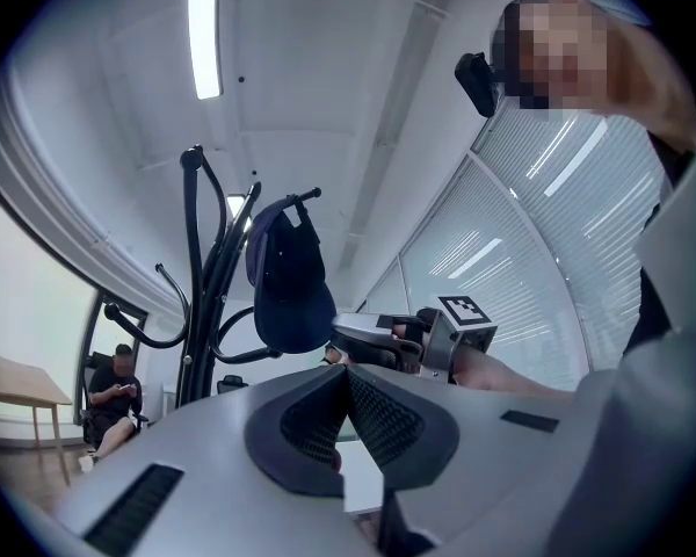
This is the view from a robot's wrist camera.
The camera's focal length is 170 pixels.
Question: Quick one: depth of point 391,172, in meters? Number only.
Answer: 2.00

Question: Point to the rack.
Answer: 197,284

